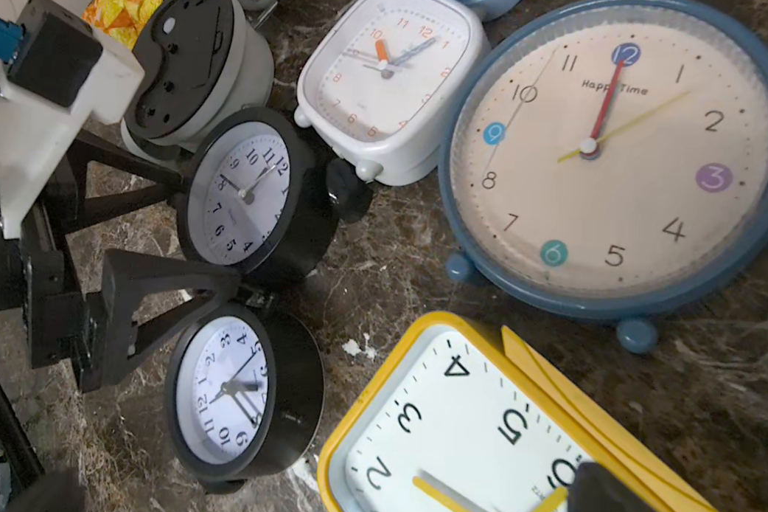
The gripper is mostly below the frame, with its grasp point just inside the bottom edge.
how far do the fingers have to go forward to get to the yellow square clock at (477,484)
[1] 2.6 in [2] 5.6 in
[1]
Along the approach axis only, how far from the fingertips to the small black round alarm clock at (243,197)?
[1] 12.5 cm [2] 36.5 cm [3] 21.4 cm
[3]
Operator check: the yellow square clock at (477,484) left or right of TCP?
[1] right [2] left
[1]
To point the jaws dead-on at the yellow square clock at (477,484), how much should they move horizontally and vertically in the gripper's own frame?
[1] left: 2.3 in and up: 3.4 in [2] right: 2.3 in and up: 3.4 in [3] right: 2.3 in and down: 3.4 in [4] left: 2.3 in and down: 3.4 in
[3]
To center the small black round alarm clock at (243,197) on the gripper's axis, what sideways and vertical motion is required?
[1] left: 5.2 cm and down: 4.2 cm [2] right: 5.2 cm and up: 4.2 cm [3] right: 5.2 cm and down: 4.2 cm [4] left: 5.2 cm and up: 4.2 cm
[1]
